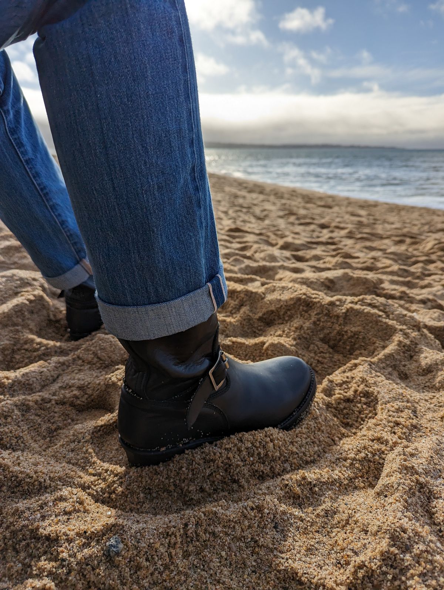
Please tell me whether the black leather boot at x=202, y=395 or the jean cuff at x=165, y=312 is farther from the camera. The black leather boot is further away.
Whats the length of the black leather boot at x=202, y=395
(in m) Around 0.282 m long.
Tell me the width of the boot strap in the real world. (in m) Best guess: 0.026 m.
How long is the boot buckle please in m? I'd put the boot buckle at 0.059 m.
